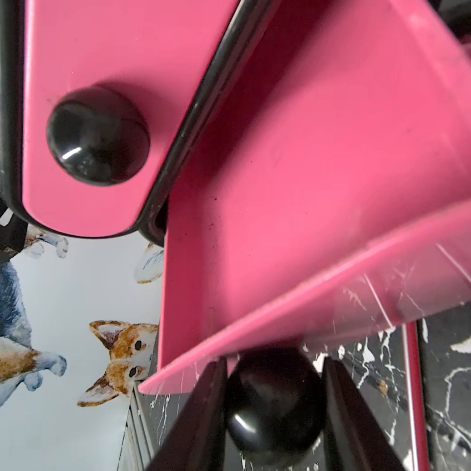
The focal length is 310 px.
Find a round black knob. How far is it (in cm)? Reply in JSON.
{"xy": [96, 126], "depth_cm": 9.8}
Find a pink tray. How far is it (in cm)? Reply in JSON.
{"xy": [339, 139], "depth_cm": 11.0}
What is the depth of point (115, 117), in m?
0.101
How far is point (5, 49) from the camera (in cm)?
9.0
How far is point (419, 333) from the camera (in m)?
0.156
